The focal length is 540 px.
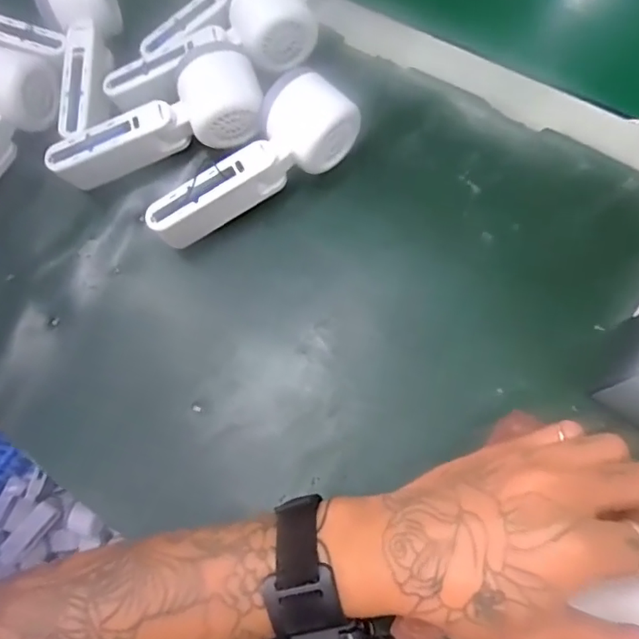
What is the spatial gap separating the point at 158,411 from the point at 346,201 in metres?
0.204

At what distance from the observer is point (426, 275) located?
0.386 m

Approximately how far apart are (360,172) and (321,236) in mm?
59

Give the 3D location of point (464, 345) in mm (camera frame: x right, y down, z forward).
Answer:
(98, 17, 366)

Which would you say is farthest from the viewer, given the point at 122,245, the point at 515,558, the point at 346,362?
the point at 122,245

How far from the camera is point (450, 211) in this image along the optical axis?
39.6 centimetres

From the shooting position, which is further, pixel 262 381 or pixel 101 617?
pixel 262 381

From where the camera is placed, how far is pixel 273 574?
26.1cm

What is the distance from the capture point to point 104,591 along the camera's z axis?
10.71 inches

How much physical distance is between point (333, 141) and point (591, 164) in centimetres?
18.3

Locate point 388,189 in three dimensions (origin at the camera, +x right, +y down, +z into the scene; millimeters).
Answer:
(52, -98, 406)

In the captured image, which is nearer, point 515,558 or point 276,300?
point 515,558

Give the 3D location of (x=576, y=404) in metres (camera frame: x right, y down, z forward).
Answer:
(0.164, 0.054, 0.346)

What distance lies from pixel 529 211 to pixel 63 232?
13.86 inches

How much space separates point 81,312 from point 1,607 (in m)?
0.193

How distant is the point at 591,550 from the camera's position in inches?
8.87

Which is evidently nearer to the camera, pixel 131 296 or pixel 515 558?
pixel 515 558

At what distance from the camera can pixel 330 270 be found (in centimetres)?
39.5

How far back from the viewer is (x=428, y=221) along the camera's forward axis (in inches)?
15.59

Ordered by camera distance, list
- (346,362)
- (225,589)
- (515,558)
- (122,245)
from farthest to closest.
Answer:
(122,245) → (346,362) → (225,589) → (515,558)

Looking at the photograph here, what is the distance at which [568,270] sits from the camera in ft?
1.230

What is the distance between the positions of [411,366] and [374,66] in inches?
9.47

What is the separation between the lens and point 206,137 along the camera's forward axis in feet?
1.300
